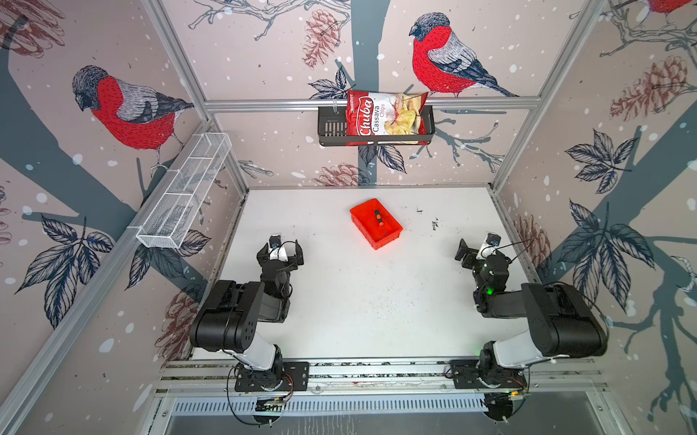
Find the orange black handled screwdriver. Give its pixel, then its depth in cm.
(378, 214), 109.8 cm
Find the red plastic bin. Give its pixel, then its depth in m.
(363, 217), 1.088 m
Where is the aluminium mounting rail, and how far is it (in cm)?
(568, 375), 75.6 cm
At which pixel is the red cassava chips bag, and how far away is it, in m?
(369, 113), 0.891 m
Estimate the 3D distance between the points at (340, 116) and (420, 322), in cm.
74.8
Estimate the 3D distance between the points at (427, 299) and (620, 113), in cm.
73.5
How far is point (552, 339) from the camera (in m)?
0.44
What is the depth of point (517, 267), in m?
0.98
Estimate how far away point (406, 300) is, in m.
0.89
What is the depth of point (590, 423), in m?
0.70
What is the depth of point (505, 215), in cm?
118.2
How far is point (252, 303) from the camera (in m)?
0.49
